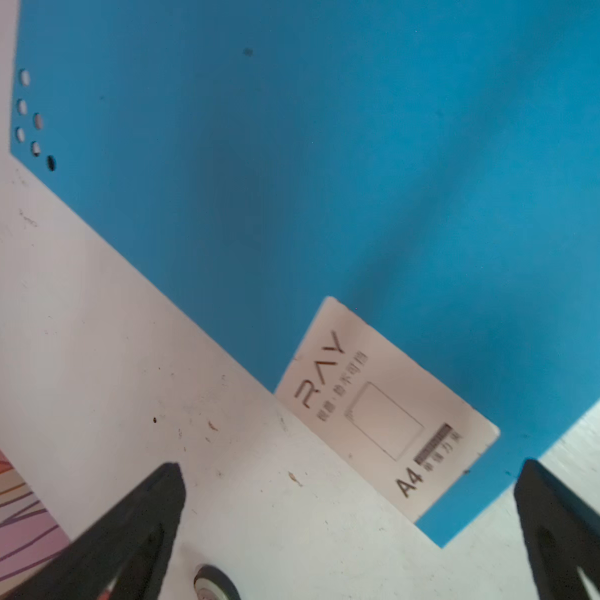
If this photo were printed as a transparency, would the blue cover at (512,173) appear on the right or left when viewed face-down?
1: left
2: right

1

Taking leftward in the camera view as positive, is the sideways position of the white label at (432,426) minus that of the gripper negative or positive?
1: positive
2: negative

2

